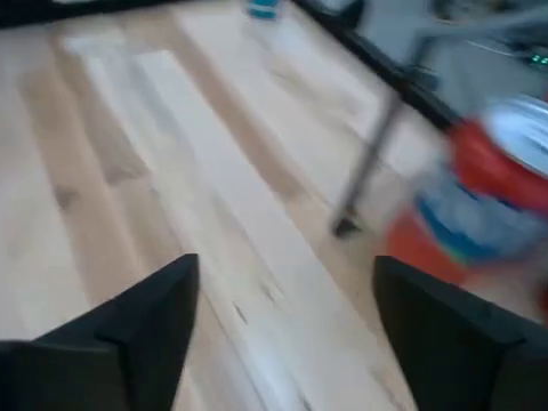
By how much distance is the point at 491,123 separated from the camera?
0.18 m

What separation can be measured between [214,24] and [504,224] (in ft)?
1.50

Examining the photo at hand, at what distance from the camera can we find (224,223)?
31.4 cm

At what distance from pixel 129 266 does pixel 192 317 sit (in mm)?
199

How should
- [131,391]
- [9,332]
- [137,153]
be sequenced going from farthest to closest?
[137,153] > [9,332] > [131,391]

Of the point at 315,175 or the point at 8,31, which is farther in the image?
the point at 8,31

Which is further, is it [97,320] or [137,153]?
[137,153]

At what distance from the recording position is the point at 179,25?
0.49 meters

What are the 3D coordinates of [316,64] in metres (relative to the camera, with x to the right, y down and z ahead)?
(0.055, -0.184, 0.487)

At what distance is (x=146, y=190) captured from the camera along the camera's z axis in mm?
322

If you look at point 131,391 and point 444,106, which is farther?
point 444,106

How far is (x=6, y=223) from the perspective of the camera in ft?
0.92

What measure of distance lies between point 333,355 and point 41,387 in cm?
24.4

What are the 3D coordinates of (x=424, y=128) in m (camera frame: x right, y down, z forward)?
(0.172, -0.089, 0.437)

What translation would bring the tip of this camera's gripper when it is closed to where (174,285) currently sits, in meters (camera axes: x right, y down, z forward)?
(-0.027, -0.001, -0.028)

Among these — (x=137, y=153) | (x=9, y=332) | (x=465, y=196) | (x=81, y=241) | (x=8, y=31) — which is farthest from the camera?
(x=8, y=31)

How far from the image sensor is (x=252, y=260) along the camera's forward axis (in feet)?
0.97

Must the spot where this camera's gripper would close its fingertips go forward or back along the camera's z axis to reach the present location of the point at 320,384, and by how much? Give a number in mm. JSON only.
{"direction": "forward", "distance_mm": 136}

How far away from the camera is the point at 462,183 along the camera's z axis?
0.20 meters

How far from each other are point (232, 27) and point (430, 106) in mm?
280

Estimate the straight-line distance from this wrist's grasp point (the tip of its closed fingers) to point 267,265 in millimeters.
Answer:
188

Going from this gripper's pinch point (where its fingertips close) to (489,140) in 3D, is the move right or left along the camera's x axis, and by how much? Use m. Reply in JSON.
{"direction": "right", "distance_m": 0.098}

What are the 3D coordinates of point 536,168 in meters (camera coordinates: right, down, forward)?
(0.114, -0.016, 0.167)

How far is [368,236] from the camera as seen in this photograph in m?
0.33

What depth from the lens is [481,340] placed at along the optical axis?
0.214 ft

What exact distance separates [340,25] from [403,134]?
20.0 cm

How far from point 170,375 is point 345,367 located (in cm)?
20.0
